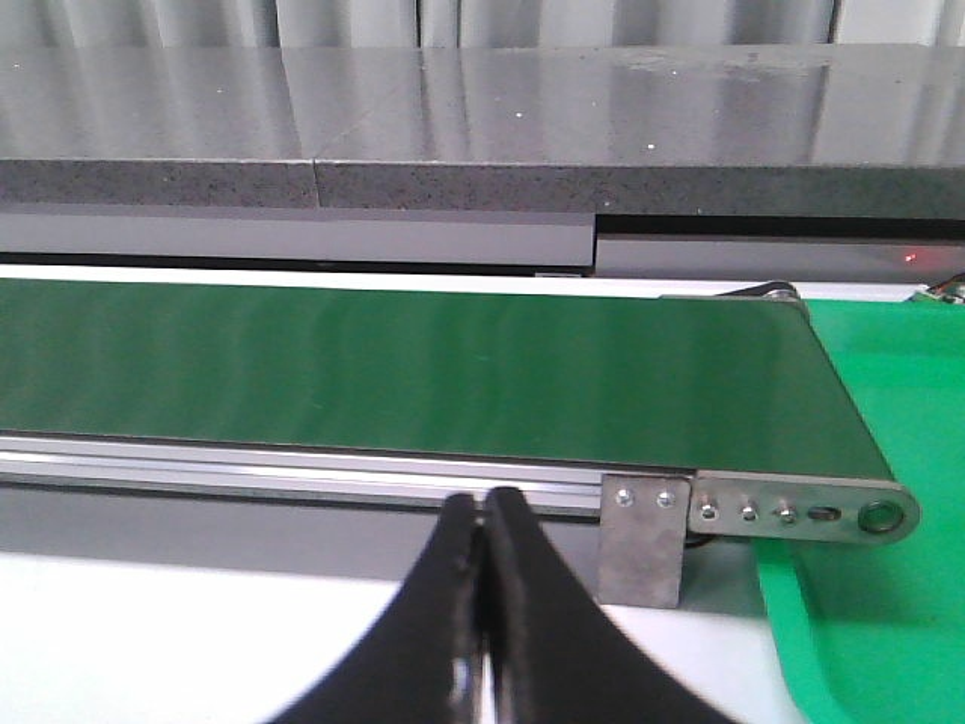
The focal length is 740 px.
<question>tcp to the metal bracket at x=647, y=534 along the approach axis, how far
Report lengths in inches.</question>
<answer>Around 6.0in forward.</answer>
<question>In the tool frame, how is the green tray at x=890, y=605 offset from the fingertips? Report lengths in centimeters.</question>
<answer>The hand-frame displacement from the fingertips to the green tray at x=890, y=605 is 16.6cm to the right, 13.8cm down and 15.4cm forward.</answer>
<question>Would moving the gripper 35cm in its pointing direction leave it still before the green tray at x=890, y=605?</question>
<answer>Nope.</answer>
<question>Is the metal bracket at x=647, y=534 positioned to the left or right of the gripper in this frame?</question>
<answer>That's right.</answer>
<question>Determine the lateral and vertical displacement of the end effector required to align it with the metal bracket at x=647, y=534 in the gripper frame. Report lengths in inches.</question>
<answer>The gripper should go 2.5in to the right and 4.1in down.</answer>
